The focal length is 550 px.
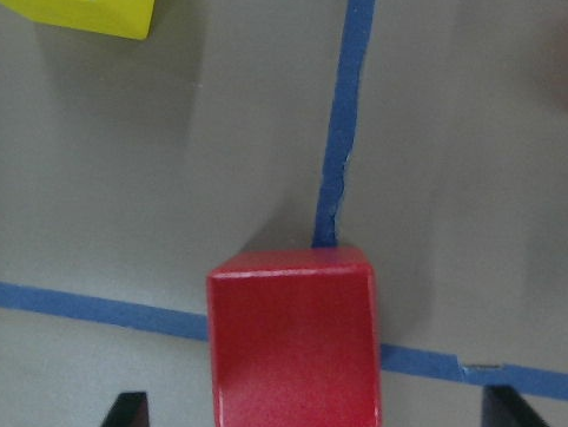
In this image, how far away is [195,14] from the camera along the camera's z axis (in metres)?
0.205

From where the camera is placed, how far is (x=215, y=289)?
0.162m

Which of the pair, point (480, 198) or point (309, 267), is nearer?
point (309, 267)

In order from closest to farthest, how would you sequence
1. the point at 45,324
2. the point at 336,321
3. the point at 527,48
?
the point at 336,321 → the point at 527,48 → the point at 45,324

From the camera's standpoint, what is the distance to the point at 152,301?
214 millimetres

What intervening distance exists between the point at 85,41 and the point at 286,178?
0.095 metres

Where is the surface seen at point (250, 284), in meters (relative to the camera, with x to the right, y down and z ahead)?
(-0.010, 0.021, 0.161)

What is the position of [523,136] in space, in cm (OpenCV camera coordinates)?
(8.6, -2.8, 19.9)

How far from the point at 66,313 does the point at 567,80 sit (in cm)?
20.8

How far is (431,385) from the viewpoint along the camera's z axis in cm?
20.6

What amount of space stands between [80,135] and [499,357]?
179 mm

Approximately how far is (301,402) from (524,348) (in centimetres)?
9.3

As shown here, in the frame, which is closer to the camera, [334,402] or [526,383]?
[334,402]

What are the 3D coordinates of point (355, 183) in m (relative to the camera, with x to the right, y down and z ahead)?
(0.027, -0.011, 0.205)

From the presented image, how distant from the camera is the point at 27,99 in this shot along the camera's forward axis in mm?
213

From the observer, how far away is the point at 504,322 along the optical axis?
0.666 feet

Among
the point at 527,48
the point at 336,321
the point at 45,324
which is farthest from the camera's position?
the point at 45,324

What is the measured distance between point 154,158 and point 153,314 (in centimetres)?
6.1

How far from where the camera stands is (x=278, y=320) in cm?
16.0

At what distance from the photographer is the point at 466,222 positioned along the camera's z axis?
0.202 m

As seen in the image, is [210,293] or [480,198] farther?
[480,198]

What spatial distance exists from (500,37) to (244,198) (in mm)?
110

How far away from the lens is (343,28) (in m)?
0.202
